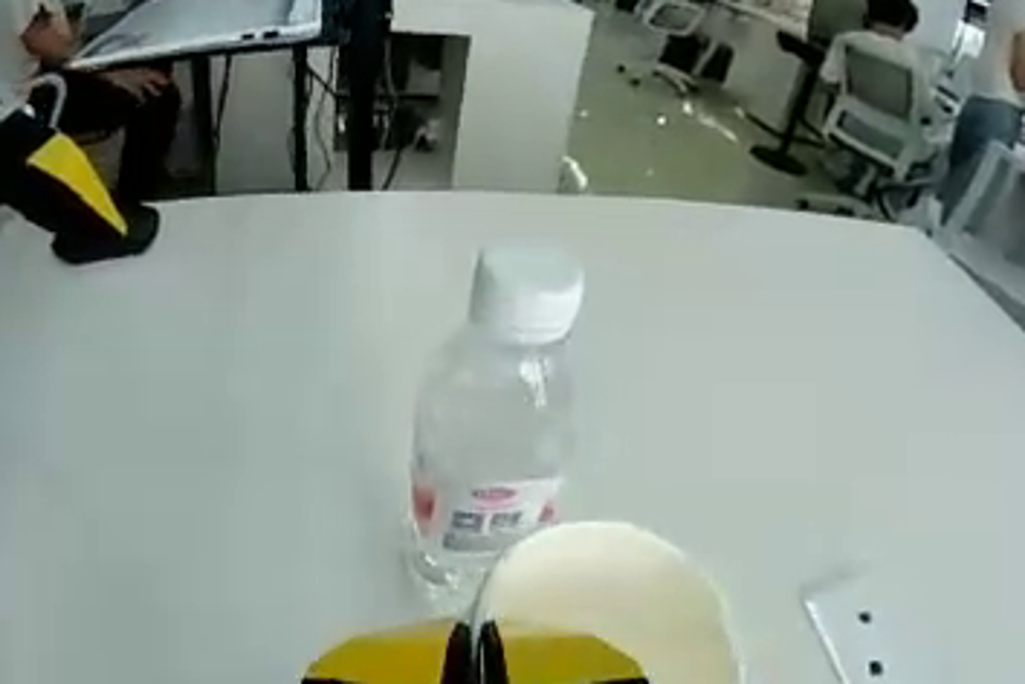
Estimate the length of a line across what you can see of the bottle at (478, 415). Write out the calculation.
Real size ≈ 5.0 cm
Edges: (418, 411), (568, 423)
Apparent size = √((568 - 418)² + (423 - 411)²) = 150 px
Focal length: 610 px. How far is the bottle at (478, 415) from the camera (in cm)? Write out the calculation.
Depth = focal length × real size / apparent size = 610 × 5.0 / 150 = 20.3 cm
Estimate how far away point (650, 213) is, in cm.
62.5
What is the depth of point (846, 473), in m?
0.37
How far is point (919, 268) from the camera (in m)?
0.66
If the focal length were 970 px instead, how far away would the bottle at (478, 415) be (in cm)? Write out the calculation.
Depth = focal length × real size / apparent size = 970 × 5.0 / 150 = 32.3 cm
